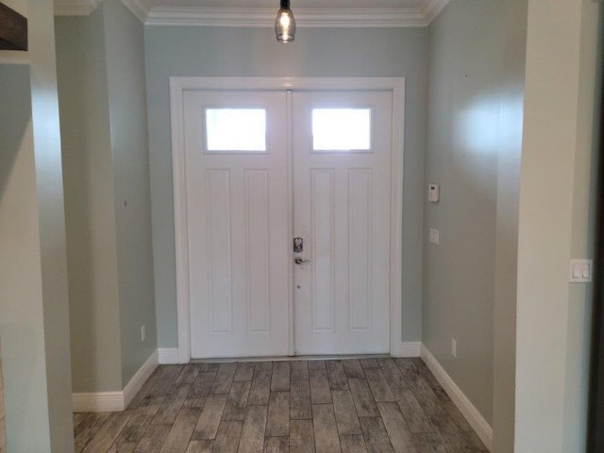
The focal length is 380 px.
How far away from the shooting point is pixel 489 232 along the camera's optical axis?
7.16 ft

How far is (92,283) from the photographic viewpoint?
253 centimetres

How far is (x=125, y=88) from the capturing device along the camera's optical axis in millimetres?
2723

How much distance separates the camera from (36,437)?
4.88 ft

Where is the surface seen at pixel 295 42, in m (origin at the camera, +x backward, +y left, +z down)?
(-3.13, 0.05, -1.50)

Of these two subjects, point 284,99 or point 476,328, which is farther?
point 284,99

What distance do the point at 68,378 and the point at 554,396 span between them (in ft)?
6.98

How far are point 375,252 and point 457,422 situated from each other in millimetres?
1394

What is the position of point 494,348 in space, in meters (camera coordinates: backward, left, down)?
(-1.84, -0.93, 0.59)

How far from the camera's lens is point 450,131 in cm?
272

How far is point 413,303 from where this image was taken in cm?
332

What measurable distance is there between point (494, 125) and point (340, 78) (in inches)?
56.5

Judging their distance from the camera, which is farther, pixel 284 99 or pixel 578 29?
pixel 284 99

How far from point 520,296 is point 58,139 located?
207 cm

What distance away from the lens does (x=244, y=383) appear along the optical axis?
2.94m

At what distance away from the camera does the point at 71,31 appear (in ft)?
7.90

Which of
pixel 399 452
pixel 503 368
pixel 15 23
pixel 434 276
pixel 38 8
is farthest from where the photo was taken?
pixel 434 276

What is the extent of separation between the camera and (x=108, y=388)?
2596 mm

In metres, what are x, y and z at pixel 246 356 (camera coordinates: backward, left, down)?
(-3.35, 0.48, 1.13)

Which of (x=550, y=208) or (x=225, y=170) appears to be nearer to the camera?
(x=550, y=208)

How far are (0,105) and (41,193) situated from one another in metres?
0.34

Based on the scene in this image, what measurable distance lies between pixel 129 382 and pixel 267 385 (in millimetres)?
983

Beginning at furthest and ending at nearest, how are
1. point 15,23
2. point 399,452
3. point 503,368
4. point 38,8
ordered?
point 399,452, point 503,368, point 38,8, point 15,23
